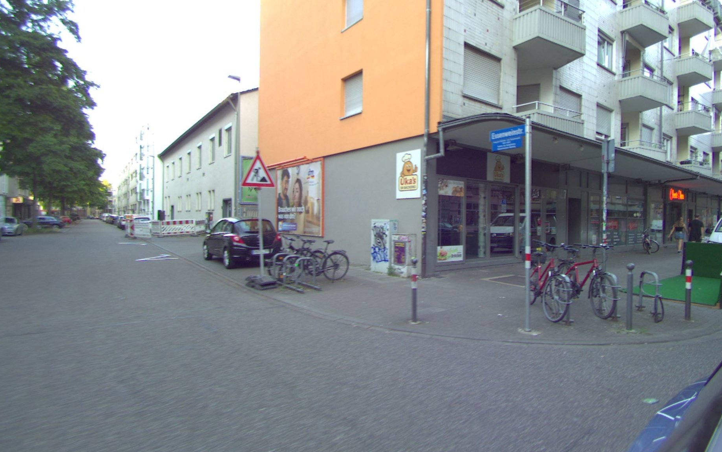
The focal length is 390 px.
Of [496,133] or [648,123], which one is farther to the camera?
[648,123]

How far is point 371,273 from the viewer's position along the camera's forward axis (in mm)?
10078

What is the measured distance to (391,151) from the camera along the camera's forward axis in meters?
10.9

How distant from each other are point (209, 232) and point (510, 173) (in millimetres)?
9930

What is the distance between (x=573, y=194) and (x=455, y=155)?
22.6ft

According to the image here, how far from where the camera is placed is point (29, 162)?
32.5m

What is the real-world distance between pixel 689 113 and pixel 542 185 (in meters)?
14.1

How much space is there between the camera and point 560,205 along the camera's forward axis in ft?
46.0

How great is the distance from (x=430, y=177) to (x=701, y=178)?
63.5 feet

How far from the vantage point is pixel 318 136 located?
45.2ft

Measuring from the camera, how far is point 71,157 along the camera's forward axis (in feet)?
123

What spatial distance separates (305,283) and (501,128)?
5.20 m

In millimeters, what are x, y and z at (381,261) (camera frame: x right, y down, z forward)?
(566, 947, 10734)

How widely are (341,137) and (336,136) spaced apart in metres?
0.32

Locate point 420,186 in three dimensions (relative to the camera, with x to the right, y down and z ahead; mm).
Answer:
(1534, -965, 10015)

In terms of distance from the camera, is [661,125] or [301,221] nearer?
[301,221]

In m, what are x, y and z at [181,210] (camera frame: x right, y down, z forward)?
(-17.48, -1.47, 37.66)

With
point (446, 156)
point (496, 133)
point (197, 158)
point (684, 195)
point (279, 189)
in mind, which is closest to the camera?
point (496, 133)

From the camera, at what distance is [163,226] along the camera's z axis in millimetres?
28657

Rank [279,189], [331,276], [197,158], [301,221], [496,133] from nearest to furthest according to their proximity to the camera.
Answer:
1. [496,133]
2. [331,276]
3. [301,221]
4. [279,189]
5. [197,158]

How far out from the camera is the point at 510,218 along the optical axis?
15854mm

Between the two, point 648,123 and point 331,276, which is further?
point 648,123

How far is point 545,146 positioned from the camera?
11548mm
